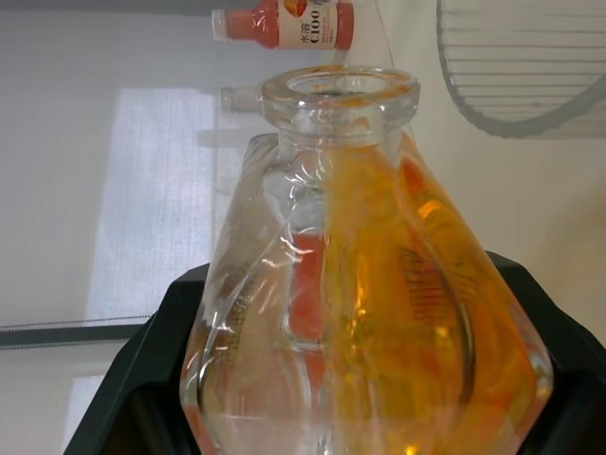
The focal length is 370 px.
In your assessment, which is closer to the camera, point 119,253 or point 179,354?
point 179,354

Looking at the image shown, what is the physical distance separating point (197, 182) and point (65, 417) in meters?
0.469

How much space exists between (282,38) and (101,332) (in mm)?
569

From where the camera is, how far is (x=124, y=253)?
0.697 meters

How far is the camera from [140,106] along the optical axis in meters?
0.749

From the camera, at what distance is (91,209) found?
2.299 feet

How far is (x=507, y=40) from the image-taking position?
0.098 m

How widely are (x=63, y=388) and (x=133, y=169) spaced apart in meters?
0.408

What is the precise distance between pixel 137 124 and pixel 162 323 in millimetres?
772

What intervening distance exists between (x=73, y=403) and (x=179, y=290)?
728 mm

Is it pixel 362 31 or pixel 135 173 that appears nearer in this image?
pixel 362 31

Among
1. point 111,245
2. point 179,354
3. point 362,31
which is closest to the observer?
point 179,354

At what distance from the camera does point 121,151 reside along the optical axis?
72.9 centimetres

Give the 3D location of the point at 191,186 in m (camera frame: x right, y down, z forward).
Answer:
(-0.216, -0.081, 0.740)

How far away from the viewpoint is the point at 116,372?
0.200 feet

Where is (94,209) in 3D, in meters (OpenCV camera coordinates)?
(-0.390, -0.032, 0.701)

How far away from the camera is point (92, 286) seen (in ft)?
2.238

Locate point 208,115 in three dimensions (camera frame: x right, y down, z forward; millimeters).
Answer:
(-190, -230, 768)

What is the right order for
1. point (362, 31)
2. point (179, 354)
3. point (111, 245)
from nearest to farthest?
point (179, 354)
point (362, 31)
point (111, 245)

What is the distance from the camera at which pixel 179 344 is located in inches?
2.46

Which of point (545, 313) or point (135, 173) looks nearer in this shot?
point (545, 313)

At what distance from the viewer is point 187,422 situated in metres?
0.062
